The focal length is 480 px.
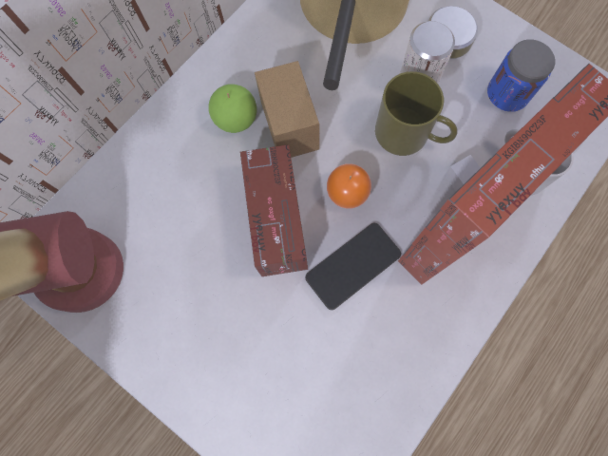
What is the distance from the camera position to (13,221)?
0.60 metres

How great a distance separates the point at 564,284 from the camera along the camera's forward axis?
149.7cm

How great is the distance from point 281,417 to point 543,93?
2.201 feet

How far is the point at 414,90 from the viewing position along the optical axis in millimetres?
736

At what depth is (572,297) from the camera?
1.49m

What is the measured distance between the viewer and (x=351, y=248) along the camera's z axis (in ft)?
2.38

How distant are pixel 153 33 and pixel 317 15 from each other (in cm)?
37.1

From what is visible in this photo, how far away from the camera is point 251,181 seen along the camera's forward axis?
0.68 metres

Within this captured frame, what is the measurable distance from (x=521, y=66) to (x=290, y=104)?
13.64 inches

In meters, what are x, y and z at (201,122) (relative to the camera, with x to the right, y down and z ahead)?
(-0.166, -0.174, 0.797)

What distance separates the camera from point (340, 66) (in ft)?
2.17

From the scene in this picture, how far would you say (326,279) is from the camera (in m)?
0.71

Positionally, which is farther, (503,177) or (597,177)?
(597,177)

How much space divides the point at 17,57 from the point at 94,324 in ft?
1.41

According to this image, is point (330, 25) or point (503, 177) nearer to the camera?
point (503, 177)

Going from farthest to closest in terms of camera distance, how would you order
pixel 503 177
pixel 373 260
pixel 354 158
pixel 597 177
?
1. pixel 597 177
2. pixel 354 158
3. pixel 373 260
4. pixel 503 177

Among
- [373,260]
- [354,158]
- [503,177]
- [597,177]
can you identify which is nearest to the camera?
[503,177]

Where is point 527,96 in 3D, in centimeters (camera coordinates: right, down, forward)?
(35.1, -20.6, 73.3)

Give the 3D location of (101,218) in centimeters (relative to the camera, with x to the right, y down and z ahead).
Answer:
(-31.1, -1.4, 75.9)

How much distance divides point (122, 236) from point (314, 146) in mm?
327

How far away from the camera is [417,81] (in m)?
0.71

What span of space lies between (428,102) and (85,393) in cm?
130.7

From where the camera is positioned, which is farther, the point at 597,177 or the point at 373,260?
the point at 597,177
